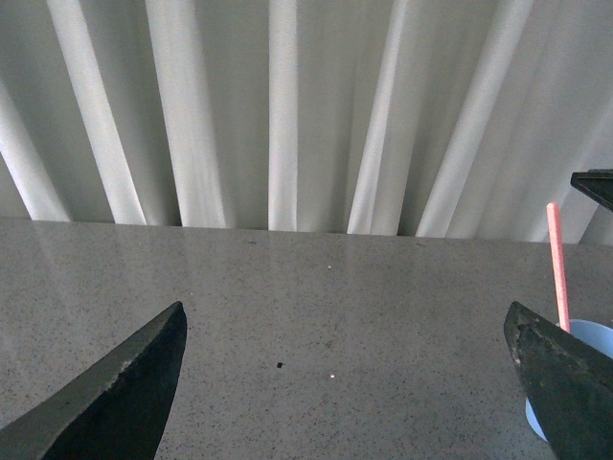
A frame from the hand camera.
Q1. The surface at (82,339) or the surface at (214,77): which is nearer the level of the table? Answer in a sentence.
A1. Of the surface at (82,339) and the surface at (214,77), the surface at (82,339) is lower.

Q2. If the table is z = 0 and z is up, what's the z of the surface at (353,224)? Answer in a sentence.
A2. The surface at (353,224) is 20mm above the table.

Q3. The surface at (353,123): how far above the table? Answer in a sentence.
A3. Measured up from the table, the surface at (353,123) is at 182mm.

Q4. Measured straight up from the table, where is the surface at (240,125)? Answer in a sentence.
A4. Relative to the table, the height of the surface at (240,125) is 174mm.

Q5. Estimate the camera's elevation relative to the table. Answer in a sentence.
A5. The camera is 345mm above the table.

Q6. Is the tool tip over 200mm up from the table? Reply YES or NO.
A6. YES.

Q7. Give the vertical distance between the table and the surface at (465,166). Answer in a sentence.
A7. The surface at (465,166) is 137mm above the table.

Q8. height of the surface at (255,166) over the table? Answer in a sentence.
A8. The surface at (255,166) is 107mm above the table.

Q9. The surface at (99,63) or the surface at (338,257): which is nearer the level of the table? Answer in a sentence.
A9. The one that's lower is the surface at (338,257).

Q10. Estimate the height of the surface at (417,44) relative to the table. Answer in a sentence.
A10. Measured up from the table, the surface at (417,44) is at 300mm.

